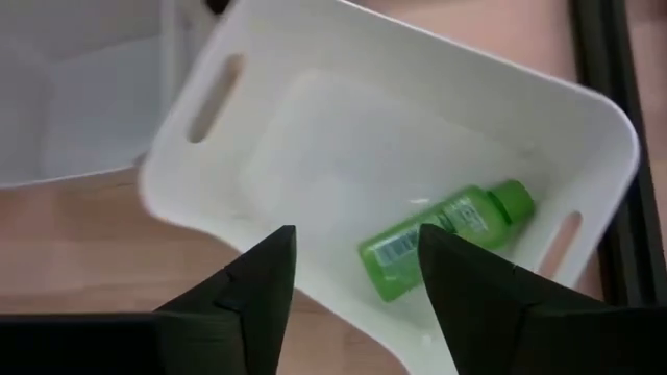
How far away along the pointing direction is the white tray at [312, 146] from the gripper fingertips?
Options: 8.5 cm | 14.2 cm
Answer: 14.2 cm
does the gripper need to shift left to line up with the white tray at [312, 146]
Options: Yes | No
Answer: Yes
